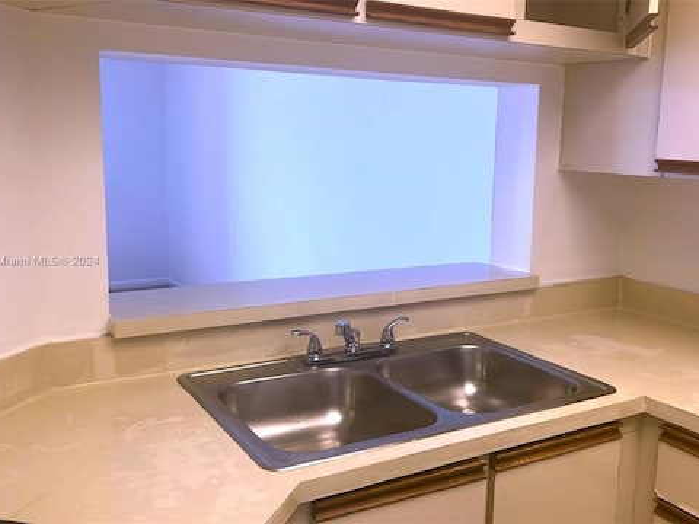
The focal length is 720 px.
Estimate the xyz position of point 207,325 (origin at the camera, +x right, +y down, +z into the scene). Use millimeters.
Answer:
(-316, 142, 1620)

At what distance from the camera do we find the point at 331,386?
1.67m

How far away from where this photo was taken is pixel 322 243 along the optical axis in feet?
11.4

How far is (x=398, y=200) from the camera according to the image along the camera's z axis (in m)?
2.88

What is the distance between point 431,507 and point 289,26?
3.24 ft

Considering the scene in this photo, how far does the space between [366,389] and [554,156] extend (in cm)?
93

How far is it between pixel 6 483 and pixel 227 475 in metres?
0.33

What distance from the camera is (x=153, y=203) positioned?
596 centimetres

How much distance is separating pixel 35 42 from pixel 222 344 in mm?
733

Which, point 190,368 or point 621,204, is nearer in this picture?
point 190,368

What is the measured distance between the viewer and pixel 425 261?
2721 mm

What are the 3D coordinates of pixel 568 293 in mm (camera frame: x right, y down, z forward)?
(675, 97, 2189)

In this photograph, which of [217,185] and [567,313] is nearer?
[567,313]

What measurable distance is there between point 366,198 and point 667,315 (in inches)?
54.6

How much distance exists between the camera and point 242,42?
1597mm

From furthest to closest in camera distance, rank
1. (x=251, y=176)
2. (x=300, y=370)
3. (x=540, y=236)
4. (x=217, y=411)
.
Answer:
(x=251, y=176) → (x=540, y=236) → (x=300, y=370) → (x=217, y=411)

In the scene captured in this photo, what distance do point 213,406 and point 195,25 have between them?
2.56 ft

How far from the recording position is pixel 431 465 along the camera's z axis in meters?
1.26

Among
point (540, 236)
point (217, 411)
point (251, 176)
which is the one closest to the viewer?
point (217, 411)

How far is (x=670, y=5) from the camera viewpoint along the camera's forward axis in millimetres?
1696

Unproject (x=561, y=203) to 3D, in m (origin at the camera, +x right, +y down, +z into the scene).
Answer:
(0.64, -0.18, 2.14)

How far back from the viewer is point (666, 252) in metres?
2.15

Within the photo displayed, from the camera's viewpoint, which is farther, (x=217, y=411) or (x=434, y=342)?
(x=434, y=342)
